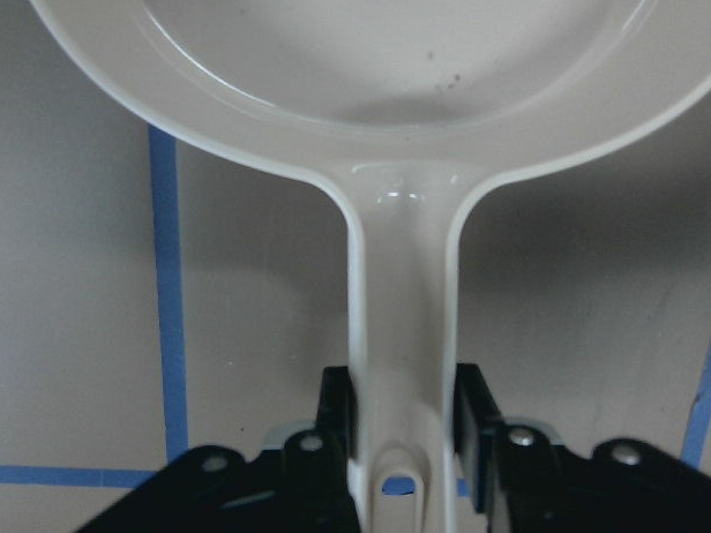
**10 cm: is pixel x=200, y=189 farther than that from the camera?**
yes

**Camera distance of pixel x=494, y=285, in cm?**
about 22.4 cm

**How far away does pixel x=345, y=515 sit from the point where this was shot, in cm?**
about 8.0 cm

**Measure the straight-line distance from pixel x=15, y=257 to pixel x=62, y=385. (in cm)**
about 5.9 cm

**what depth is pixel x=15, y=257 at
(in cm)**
about 21.8 cm

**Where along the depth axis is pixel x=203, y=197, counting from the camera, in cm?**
about 21.2 cm

